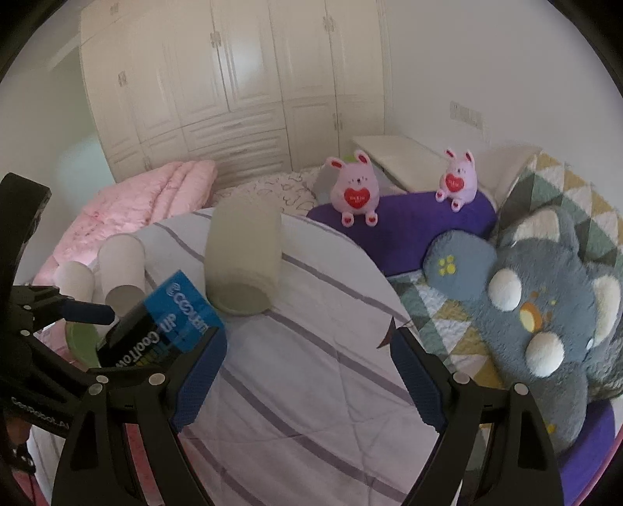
<question>How far from the camera would you say pixel (x=293, y=204) is? Roughly is fine.</question>
<answer>115 cm.</answer>
<question>camera to pixel (x=280, y=352) distance pls
Roughly is fine.</question>
<answer>18 cm.</answer>
<question>Give me the range from the camera to pixel (x=320, y=257). Roughly is fine.</question>
<answer>25 cm.</answer>
<question>Say whether pixel (x=388, y=164) is located less than 200 cm from the camera that shot this. Answer yes or no.</question>
<answer>Yes.</answer>
<question>Camera distance of pixel (x=325, y=176)? Roughly is fine.</question>
<answer>111 cm.</answer>
